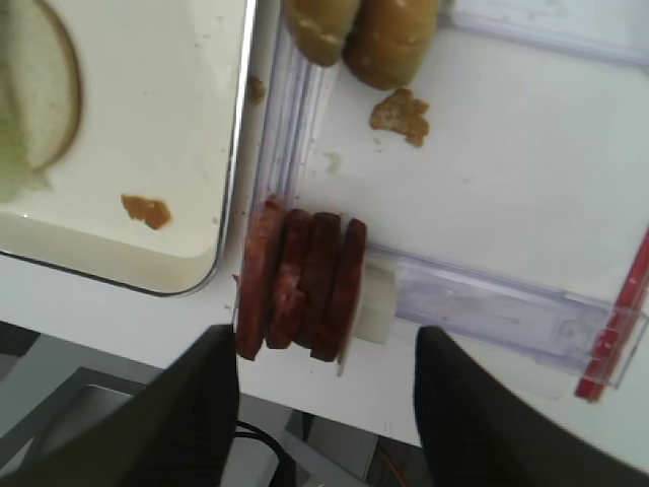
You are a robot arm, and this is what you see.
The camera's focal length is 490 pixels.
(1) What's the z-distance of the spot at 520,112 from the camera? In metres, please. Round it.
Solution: 0.21m.
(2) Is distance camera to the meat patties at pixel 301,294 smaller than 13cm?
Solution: No.
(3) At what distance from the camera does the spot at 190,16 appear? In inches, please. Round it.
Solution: 8in.
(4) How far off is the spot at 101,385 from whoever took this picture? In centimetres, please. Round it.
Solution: 50cm.
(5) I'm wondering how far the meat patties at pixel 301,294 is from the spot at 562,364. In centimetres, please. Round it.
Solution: 14cm.
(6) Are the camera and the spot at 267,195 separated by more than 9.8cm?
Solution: Yes.
